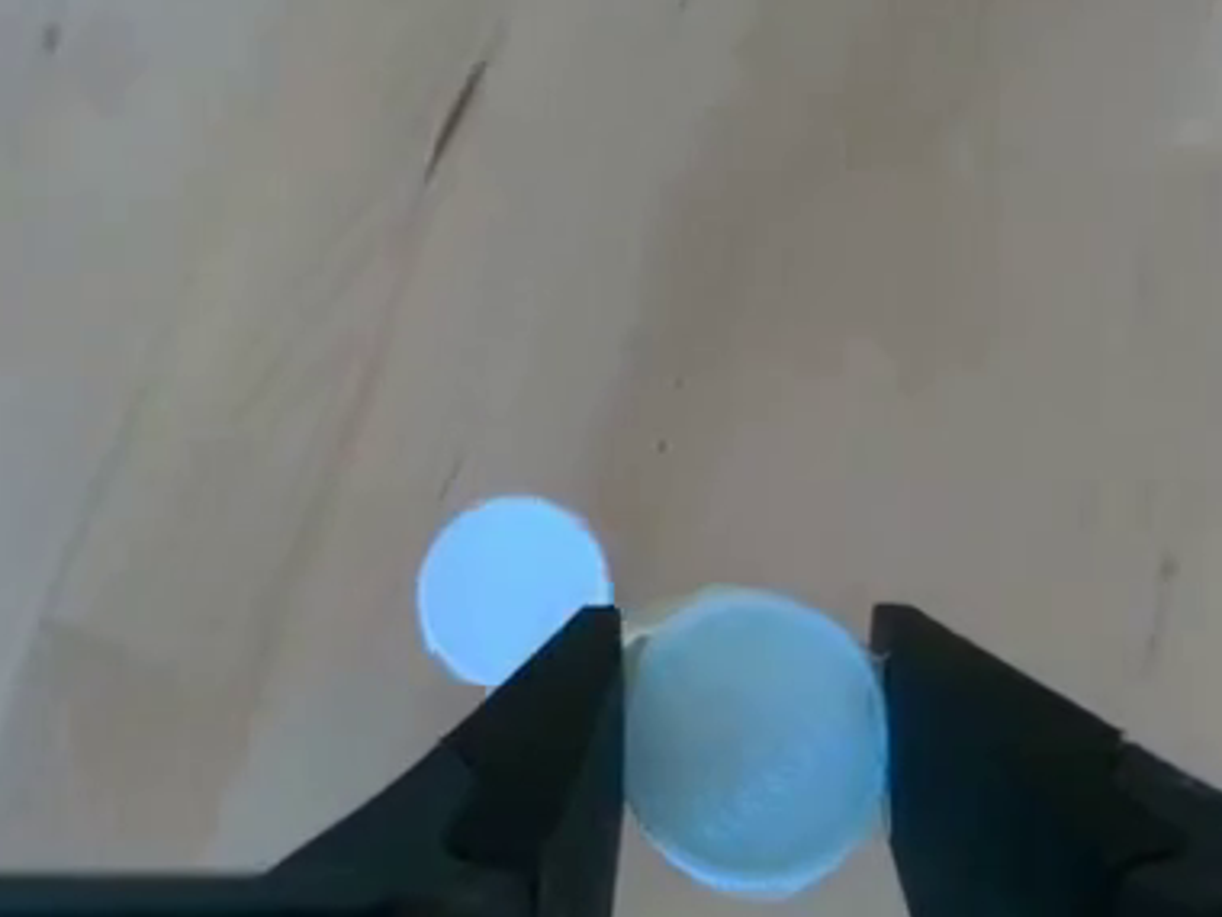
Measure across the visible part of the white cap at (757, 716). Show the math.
Real span ≈ 2.8 cm
Edges: (757, 590), (757, 896)
Span in pixels = 896 - 590 = 306 px
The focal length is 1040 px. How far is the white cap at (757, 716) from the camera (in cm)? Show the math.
Distance = focal length × real span / span in pixels = 1040 × 2.8 / 306 = 9.5 cm
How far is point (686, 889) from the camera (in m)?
0.20
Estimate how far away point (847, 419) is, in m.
0.21
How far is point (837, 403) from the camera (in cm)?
21.0
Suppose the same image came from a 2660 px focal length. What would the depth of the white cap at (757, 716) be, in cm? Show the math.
Distance = focal length × real span / span in pixels = 2660 × 2.8 / 306 = 24.3 cm
